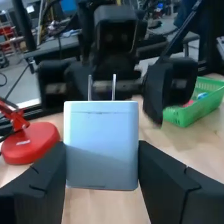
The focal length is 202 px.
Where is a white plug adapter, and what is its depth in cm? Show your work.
Location: (101, 144)
Edges: (100, 189), (101, 101)
Size in pixels = √((101 − 100)² + (189 − 101)²) = 88 px
Real size ≈ 4.3 cm
Distance from the camera = focal length × real size ÷ size in pixels = 202 × 4.3 ÷ 88 = 9.9 cm
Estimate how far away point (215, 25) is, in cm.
57.0
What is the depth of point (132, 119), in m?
0.096
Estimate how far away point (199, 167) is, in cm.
33.3
